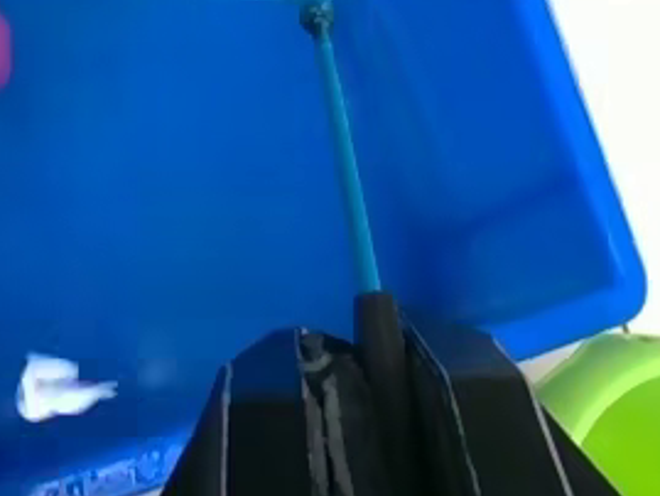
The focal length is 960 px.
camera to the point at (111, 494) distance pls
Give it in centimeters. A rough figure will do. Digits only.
18

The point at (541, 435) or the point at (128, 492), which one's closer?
point at (541, 435)

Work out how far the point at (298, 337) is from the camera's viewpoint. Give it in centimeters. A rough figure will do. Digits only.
8

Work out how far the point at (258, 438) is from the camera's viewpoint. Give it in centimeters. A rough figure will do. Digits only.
7

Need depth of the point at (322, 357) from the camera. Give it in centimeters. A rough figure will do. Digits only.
8

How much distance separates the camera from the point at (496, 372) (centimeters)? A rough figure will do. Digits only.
8

